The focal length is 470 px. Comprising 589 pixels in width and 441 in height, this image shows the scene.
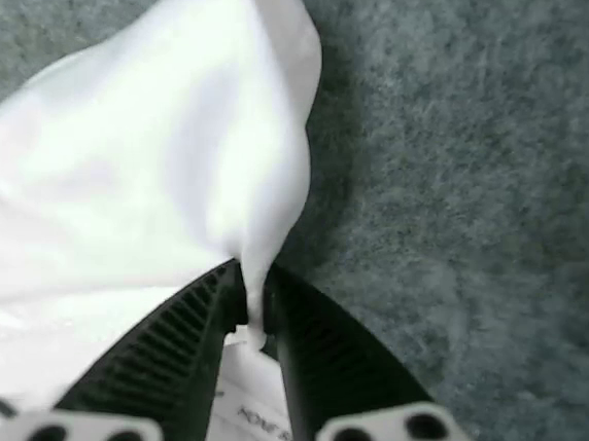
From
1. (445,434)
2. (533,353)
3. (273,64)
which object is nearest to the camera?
(445,434)

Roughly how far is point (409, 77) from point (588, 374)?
94mm

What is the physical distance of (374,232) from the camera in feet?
0.41

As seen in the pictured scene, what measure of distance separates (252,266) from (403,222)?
41 millimetres

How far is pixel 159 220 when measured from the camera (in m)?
0.12

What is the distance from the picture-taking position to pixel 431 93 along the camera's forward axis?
0.367ft

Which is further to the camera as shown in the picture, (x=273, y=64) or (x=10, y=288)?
(x=10, y=288)

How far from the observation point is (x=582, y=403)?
13.2 cm

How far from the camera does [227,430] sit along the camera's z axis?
0.14 meters

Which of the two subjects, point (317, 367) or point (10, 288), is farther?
point (10, 288)

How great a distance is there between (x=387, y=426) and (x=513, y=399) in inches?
3.01

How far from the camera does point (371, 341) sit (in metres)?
0.10

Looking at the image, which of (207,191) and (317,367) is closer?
(317,367)

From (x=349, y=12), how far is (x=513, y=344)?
0.10 meters

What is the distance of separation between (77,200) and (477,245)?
0.11 m

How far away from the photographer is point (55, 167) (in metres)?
0.12

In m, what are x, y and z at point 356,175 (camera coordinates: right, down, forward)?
(0.016, -0.012, 0.120)

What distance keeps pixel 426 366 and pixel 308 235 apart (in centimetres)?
5.1

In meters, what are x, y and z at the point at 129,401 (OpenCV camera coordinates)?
(-0.029, 0.032, 0.083)

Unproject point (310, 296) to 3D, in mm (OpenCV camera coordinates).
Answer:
(4, 19, 116)

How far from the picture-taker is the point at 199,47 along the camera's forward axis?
10.9 cm

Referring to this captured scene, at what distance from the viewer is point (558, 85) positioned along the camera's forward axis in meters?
0.11

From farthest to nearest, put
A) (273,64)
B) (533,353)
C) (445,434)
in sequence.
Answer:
1. (533,353)
2. (273,64)
3. (445,434)
